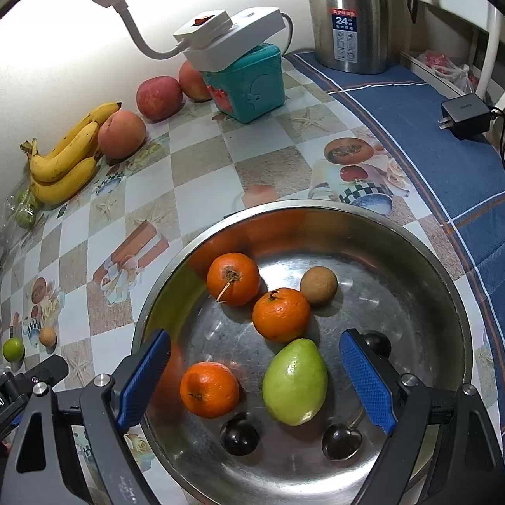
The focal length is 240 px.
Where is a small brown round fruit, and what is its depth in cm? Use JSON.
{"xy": [317, 284], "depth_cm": 14.9}
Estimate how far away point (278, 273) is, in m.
0.18
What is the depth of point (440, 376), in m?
0.12
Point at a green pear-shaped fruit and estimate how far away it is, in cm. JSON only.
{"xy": [296, 376], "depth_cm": 12.2}
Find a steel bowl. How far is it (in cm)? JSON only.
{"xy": [395, 290], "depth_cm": 15.2}
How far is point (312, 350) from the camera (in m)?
0.13
